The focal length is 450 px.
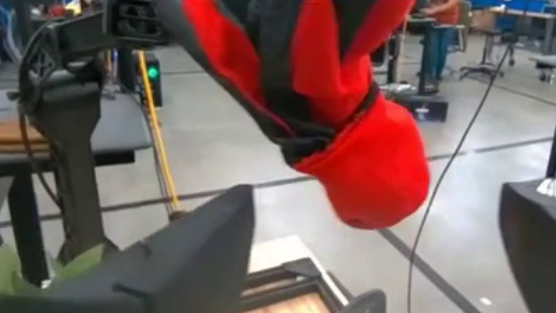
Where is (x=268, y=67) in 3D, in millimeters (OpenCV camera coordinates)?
(-3, -34, 170)

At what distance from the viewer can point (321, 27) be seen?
0.154m

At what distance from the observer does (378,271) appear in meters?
2.260

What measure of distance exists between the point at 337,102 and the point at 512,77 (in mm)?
6942

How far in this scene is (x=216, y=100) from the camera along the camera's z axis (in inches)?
195.39

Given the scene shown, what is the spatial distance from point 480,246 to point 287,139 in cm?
256.8

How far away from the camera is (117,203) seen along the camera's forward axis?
9.532 feet

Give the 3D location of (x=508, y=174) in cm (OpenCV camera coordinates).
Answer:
(176.4, 14.3, 326.6)

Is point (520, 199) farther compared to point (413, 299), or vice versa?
point (413, 299)

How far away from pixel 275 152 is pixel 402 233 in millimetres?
1376

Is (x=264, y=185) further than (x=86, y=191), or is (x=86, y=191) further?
(x=264, y=185)

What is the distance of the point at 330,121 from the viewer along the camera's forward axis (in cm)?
18.2

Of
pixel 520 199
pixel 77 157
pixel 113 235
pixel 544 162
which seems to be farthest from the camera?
pixel 544 162

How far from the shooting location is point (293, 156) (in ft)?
0.634

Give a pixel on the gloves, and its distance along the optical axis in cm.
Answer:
(327,39), 15.6 cm

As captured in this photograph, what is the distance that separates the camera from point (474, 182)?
3.154 m

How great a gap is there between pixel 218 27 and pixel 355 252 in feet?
7.691

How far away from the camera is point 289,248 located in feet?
3.147
